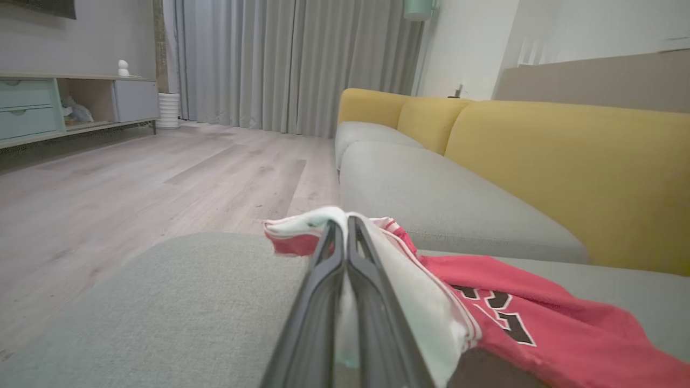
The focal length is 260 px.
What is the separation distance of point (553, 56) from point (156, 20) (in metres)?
3.28

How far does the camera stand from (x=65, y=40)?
5.599 feet

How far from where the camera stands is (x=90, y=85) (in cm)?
182.0

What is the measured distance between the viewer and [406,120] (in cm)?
240.2

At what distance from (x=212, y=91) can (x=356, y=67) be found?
183.7 centimetres

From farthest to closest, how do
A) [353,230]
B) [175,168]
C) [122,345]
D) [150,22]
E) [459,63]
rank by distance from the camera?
[150,22] > [459,63] > [175,168] > [122,345] > [353,230]

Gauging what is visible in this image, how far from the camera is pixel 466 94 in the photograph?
200.4 centimetres

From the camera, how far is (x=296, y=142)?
2.98 meters

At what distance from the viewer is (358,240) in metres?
0.09

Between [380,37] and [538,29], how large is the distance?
6.832 feet

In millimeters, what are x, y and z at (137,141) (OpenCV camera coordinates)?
(-1690, -518, 2106)

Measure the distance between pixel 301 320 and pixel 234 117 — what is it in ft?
12.52

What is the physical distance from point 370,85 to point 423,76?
68.8cm

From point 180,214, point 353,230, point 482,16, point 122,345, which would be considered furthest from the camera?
point 482,16

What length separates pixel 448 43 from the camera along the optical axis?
2.41 m

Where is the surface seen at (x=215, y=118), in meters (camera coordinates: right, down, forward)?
(-1.664, -1.129, 3.389)

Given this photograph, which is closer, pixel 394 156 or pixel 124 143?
pixel 394 156

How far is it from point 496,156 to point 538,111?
0.729 ft

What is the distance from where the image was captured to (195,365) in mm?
200

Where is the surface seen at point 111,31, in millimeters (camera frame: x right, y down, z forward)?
(-1955, -1464, 2094)

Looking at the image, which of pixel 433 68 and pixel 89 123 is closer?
pixel 89 123

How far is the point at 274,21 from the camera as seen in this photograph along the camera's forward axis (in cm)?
304.8

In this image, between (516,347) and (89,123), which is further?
(89,123)
